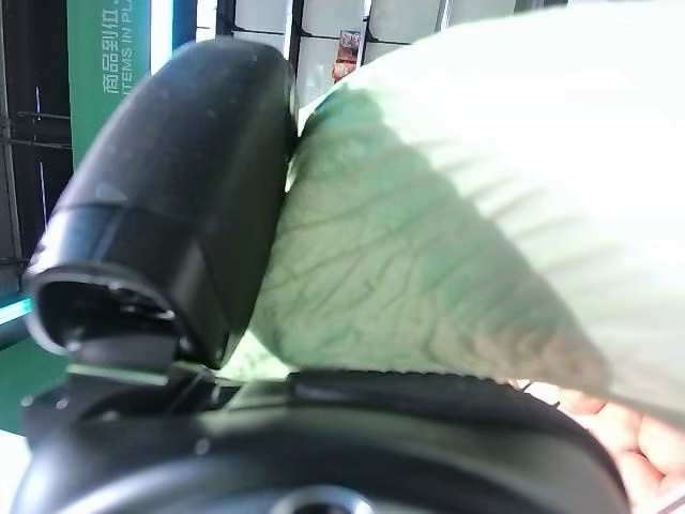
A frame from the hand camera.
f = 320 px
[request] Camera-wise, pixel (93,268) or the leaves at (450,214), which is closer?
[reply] It looks like pixel (93,268) is nearer.
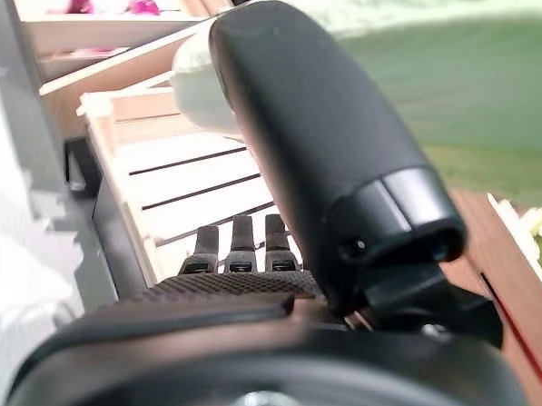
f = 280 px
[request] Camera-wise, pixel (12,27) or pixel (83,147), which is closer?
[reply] It looks like pixel (83,147) is nearer.
